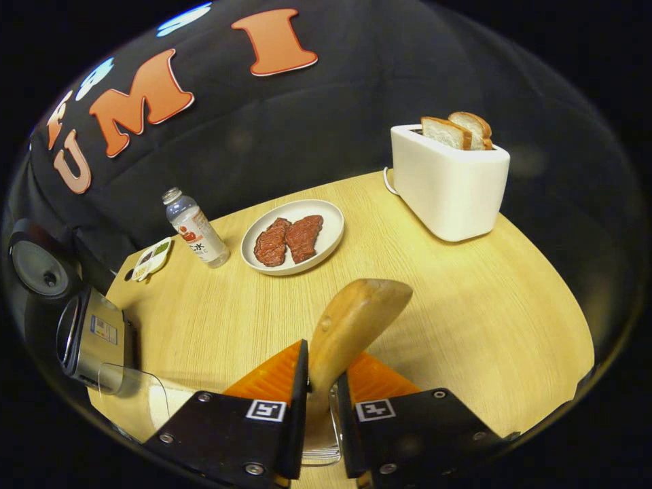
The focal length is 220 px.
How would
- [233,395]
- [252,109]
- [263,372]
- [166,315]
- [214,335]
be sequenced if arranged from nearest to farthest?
[233,395] < [263,372] < [214,335] < [166,315] < [252,109]

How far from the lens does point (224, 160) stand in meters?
0.46

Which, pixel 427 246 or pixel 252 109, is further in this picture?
pixel 252 109

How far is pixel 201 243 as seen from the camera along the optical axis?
1.109 ft

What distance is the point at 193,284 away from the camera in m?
0.36

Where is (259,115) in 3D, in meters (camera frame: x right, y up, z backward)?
(-0.146, 0.332, -0.395)

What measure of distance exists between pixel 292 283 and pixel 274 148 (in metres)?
0.36

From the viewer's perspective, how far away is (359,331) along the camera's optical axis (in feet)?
0.28

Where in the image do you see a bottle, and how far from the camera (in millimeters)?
[195, 227], 321 millimeters

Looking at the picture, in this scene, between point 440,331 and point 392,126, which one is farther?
point 392,126

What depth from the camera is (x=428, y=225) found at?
0.30 metres

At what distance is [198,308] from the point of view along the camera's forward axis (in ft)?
1.00

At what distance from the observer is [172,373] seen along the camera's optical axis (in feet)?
0.69

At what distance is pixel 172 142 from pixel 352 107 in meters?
0.45

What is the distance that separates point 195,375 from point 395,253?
0.35 metres

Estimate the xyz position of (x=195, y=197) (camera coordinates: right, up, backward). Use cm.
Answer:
(-36.5, 15.3, -51.8)

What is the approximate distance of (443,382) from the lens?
149mm

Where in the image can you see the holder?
(317, 448)

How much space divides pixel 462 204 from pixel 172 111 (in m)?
0.63
